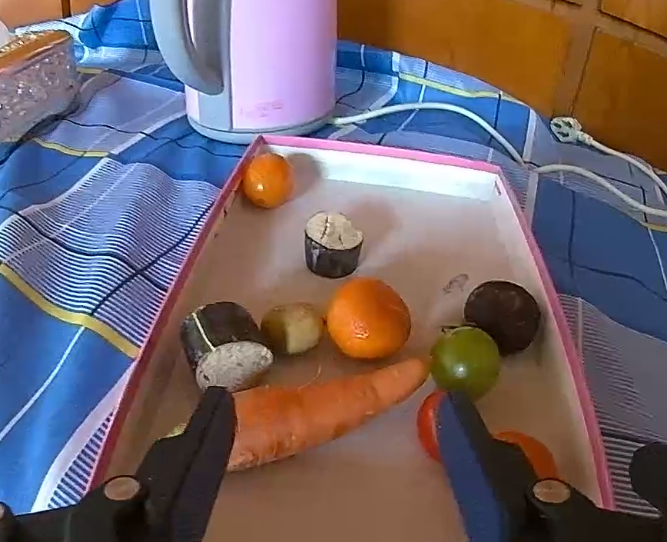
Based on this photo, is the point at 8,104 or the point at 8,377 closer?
the point at 8,377

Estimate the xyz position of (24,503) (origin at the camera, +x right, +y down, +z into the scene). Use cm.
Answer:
(-12.7, 9.5, 14.6)

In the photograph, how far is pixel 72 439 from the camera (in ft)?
0.56

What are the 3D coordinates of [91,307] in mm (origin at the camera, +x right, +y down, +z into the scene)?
(-127, 19, 225)

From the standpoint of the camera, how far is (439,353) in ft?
0.66

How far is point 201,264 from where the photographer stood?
9.57 inches

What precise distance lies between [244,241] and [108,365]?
114mm

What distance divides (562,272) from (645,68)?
0.34 meters

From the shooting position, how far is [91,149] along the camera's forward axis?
38.5cm

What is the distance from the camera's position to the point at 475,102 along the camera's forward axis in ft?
1.65

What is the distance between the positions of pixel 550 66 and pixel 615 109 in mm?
97

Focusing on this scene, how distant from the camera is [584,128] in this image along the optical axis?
506mm

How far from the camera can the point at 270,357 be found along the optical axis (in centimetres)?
19.8

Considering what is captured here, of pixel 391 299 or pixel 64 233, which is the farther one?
pixel 64 233

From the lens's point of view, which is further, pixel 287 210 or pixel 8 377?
pixel 287 210

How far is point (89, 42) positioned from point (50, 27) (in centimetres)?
9.9

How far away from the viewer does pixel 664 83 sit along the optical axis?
0.43 meters

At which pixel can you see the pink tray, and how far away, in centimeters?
(505,250), 30.2 centimeters
